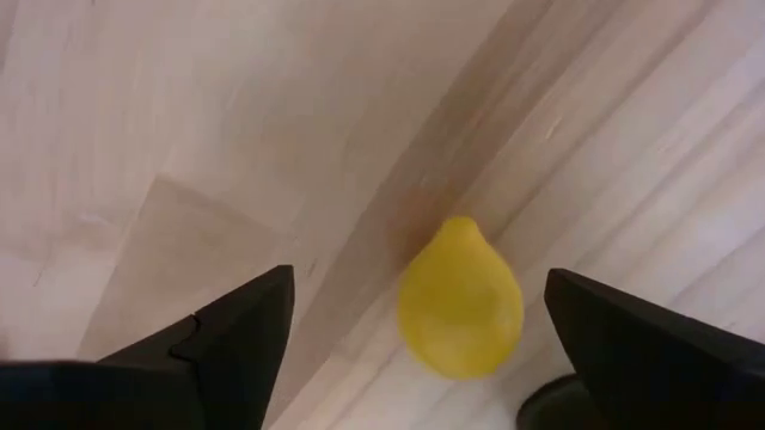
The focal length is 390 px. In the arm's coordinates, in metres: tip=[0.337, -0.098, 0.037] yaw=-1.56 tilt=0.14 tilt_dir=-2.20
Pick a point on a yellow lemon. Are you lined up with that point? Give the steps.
Yellow lemon: at (460, 298)
Spot straight below the gripper: (395, 218)
Offset right in the image: about 0.018 m
Offset up in the image: about -0.015 m
Image right, in the arm's axes = (cos(yaw), sin(yaw)) = (cos(-1.56), sin(-1.56)) = (0.011, -1.000)
Image up, in the arm's axes = (-sin(yaw), cos(yaw)) = (1.000, 0.011)
Move = offset right * image right + offset up * image up = 0.018 * (0.011, -1.000) + (-0.015) * (1.000, 0.011) = (-0.015, -0.018) m
New position = tip + move = (0.337, -0.098) + (-0.015, -0.018) = (0.322, -0.116) m
Distance to move = sqrt((-0.015)^2 + (-0.018)^2) = 0.023 m
Lined up (within 0.02 m)? 0.023 >= 0.02, so no
